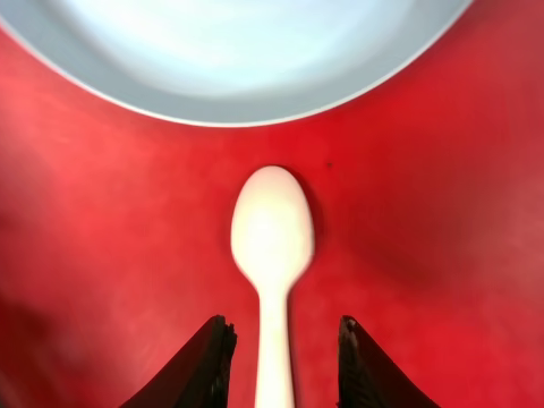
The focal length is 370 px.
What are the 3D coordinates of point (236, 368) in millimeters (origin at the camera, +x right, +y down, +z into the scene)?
(-17, 79, 177)

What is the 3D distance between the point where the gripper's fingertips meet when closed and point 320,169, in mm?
70

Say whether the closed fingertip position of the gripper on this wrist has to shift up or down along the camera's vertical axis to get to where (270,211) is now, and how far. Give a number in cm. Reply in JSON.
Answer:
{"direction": "up", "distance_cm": 3.1}

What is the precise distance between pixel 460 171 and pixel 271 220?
78mm

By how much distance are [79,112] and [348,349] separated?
12.6 cm

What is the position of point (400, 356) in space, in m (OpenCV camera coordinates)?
(0.061, 0.073, 0.173)

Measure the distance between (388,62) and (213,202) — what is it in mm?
83

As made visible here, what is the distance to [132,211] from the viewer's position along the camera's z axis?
15.2cm

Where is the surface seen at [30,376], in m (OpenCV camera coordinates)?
(-0.115, 0.082, 0.177)

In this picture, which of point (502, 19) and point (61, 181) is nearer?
point (502, 19)

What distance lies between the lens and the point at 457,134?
0.139 m

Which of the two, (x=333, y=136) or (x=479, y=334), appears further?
(x=479, y=334)

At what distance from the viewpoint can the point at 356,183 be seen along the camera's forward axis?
146mm

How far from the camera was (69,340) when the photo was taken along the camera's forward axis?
6.83 inches

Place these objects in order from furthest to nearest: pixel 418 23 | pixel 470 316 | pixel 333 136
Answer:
pixel 470 316
pixel 333 136
pixel 418 23

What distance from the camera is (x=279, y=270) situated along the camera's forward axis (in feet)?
0.494

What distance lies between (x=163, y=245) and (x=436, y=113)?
12.1 cm

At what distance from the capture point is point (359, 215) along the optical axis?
15.0cm

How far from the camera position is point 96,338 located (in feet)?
0.567

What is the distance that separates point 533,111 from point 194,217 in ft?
0.454

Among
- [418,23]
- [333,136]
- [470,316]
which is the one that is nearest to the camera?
[418,23]

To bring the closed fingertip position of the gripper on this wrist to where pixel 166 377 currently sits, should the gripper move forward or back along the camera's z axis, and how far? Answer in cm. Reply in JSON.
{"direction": "back", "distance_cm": 3.1}

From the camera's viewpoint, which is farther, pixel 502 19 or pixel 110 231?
pixel 110 231

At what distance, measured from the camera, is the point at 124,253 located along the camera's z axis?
15.9 centimetres

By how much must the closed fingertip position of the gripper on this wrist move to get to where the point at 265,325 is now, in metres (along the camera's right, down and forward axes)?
(-0.005, 0.020, 0.068)

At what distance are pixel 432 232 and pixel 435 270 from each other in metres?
0.018

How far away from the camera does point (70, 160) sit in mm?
146
